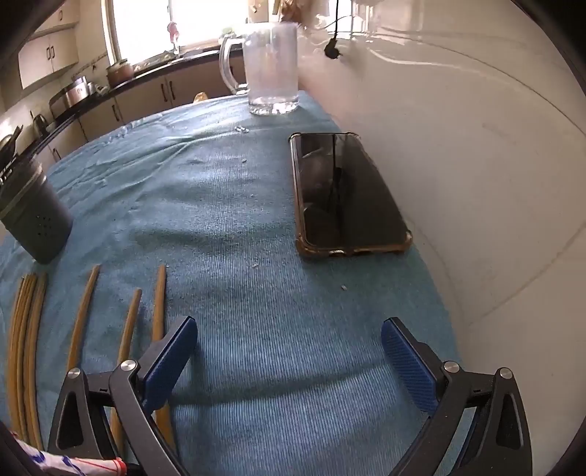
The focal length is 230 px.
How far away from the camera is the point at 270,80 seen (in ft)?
0.834

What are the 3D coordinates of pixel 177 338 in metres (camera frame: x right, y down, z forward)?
(-0.051, 0.039, 0.088)

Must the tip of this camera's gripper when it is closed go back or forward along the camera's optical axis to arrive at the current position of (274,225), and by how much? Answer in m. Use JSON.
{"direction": "forward", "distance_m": 0.030}

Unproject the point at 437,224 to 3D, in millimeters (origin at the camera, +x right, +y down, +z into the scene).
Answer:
(203, -39, 258)

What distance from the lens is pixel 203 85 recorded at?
0.968 m

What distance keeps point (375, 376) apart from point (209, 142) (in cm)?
28.2

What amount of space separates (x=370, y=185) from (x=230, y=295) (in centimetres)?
13.4

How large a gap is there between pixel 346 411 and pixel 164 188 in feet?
0.754

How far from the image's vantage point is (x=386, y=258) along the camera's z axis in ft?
0.459

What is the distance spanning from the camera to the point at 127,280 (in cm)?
13.2

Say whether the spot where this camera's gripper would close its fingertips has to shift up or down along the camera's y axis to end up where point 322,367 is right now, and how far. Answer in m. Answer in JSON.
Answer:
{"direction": "down", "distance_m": 0.021}

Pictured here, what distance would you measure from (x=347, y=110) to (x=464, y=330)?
0.504 metres

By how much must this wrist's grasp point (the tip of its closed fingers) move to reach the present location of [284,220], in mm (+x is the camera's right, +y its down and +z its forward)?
(-5, -60, 32)

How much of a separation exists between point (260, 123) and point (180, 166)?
0.125m

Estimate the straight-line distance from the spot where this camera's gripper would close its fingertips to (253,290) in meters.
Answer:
0.026

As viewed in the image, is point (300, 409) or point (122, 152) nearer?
point (300, 409)

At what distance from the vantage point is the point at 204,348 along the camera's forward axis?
109 millimetres

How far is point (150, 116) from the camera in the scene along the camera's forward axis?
1.126 feet

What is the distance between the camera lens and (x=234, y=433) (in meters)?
0.082

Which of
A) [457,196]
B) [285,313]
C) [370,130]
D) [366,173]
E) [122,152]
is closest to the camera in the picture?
[285,313]

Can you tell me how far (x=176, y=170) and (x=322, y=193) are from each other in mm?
157

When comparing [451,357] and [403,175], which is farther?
[403,175]

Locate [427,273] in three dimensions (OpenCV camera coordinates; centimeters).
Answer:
(9.5, 1.4, 13.2)

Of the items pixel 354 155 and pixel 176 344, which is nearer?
pixel 176 344

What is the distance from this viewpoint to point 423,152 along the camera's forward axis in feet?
0.823

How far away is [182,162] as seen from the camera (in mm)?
217

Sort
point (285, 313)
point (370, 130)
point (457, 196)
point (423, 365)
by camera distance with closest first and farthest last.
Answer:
1. point (423, 365)
2. point (285, 313)
3. point (457, 196)
4. point (370, 130)
